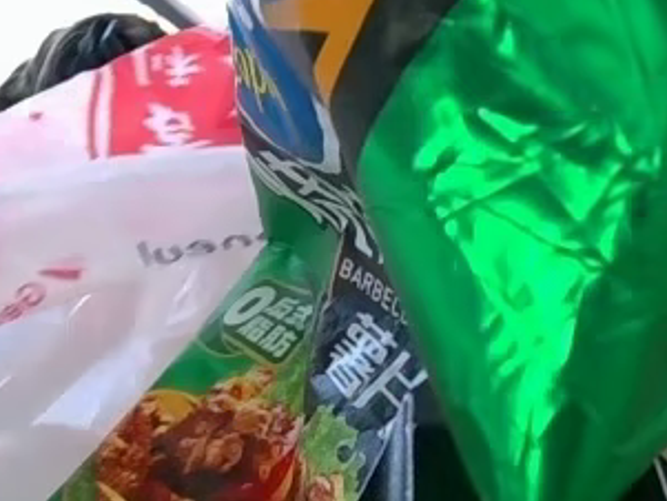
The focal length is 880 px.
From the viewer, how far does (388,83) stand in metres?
0.068

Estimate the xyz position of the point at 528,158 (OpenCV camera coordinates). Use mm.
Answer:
(14, -6, 61)

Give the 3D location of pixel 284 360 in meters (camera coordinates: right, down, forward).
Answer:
(-0.007, 0.017, 0.133)

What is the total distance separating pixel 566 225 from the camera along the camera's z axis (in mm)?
60

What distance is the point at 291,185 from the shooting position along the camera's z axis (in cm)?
12.9

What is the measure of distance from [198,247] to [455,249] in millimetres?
147

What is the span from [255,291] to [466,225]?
85 mm

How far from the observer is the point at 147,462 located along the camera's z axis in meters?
0.132

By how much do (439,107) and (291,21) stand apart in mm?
21

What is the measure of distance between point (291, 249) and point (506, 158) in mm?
81

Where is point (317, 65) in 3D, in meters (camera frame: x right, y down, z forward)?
(-0.001, -0.016, 0.076)

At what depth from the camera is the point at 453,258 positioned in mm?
63

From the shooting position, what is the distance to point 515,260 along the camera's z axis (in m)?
0.061

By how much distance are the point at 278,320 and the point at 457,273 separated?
78mm

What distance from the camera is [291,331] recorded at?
0.135 meters

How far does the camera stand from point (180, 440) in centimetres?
13.2

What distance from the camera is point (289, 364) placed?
13.2cm
